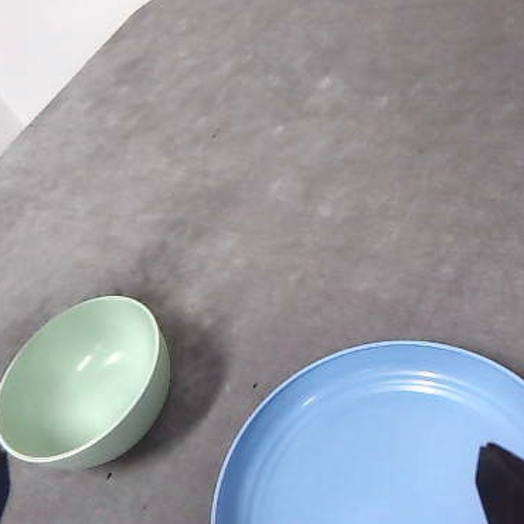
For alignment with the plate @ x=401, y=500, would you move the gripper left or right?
right
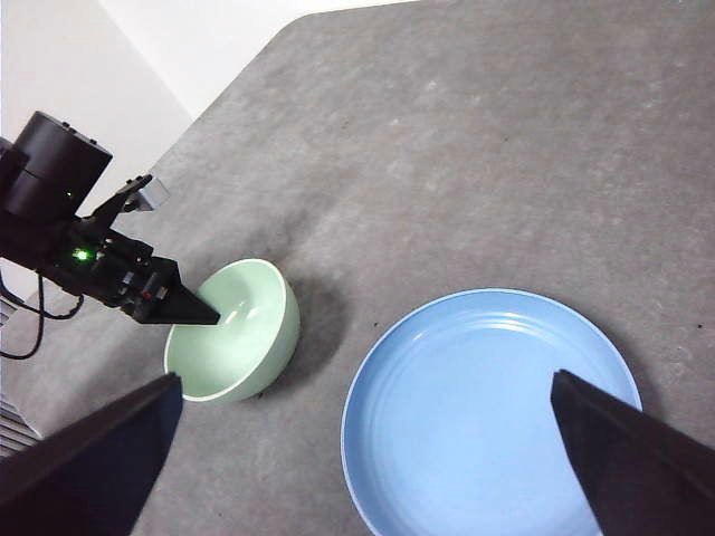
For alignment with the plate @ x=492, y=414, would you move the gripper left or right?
right
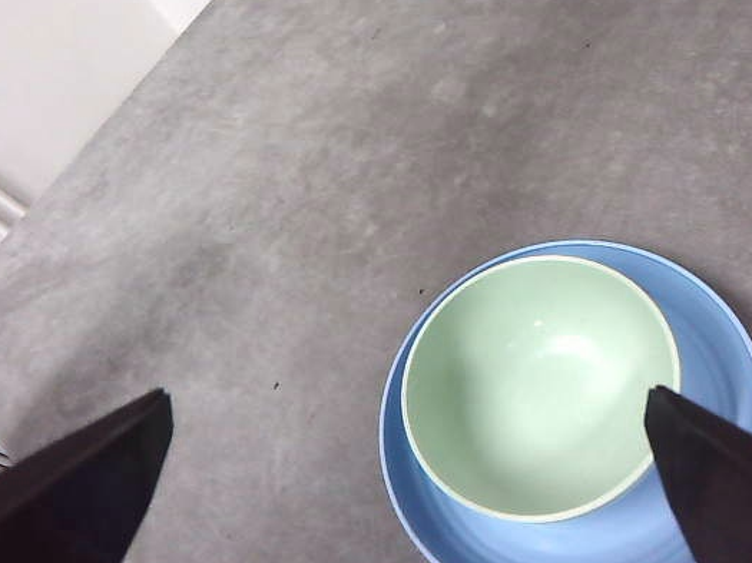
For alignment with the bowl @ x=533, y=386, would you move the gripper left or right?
right
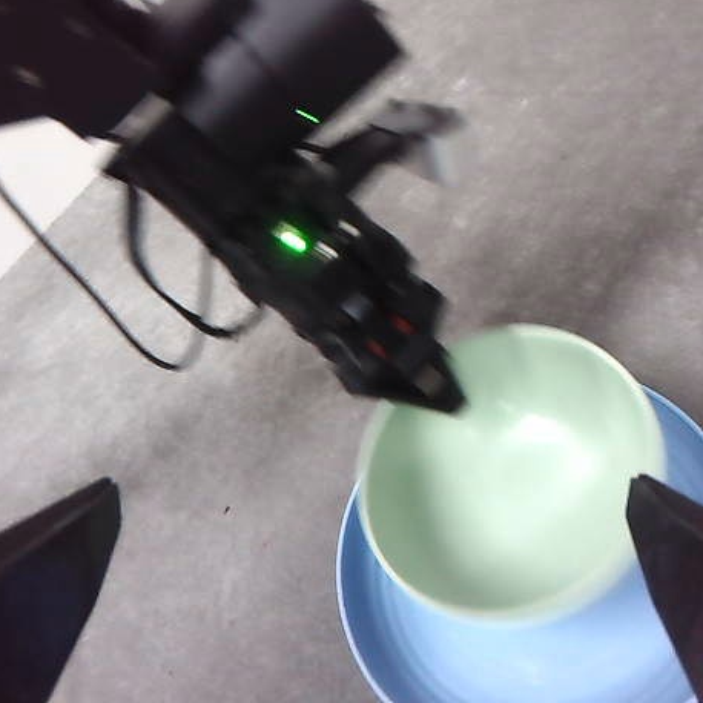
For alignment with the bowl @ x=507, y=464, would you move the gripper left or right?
right
